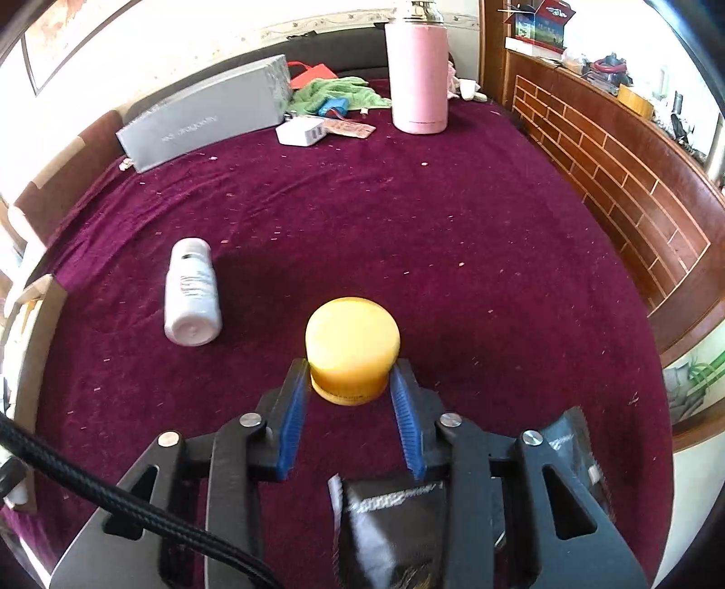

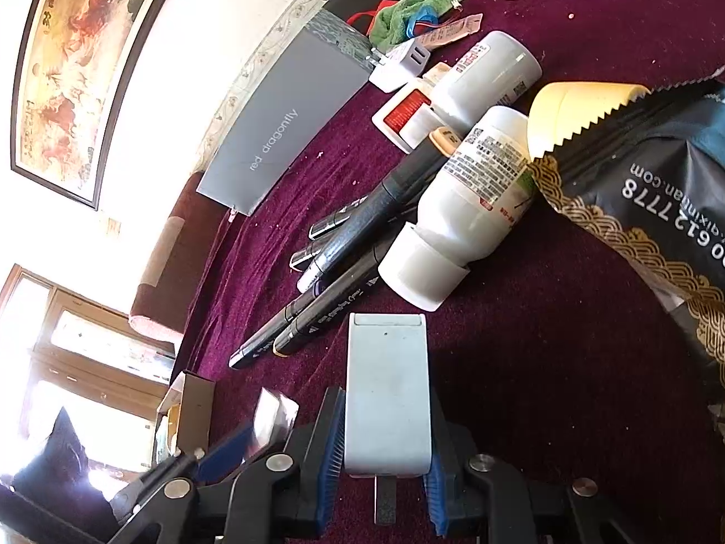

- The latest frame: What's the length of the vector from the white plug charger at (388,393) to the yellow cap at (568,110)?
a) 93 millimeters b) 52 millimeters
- a) 93 millimeters
